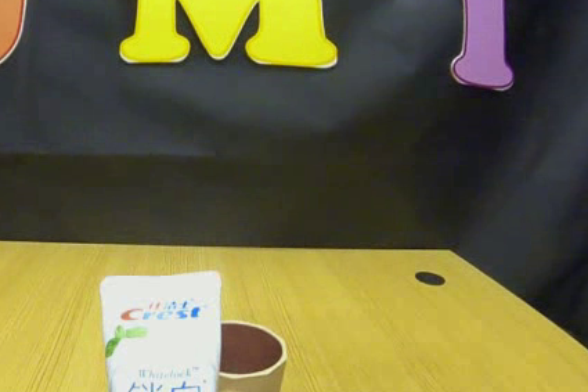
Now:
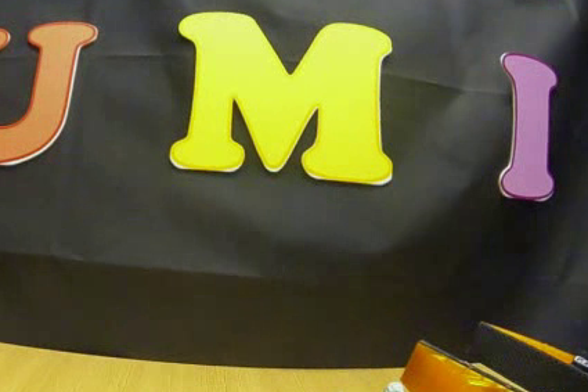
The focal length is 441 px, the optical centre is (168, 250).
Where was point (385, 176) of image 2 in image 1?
[330, 60]
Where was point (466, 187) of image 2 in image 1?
[417, 71]
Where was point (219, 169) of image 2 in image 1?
[167, 60]
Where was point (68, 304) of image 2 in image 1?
[38, 197]
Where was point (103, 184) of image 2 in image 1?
[60, 85]
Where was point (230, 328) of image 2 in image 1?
[189, 209]
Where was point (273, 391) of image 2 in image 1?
[230, 265]
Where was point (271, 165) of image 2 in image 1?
[216, 53]
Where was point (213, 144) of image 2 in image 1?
[159, 38]
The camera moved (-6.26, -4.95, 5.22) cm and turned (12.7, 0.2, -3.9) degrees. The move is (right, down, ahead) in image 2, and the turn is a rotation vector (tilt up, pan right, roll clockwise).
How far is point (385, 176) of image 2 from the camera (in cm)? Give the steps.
Same point in image 1: (330, 60)
Lens distortion: too large to triangulate
Depth: about 62.4 cm
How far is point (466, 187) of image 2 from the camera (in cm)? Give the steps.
Same point in image 1: (417, 71)
Lens distortion: too large to triangulate
Depth: about 60.8 cm
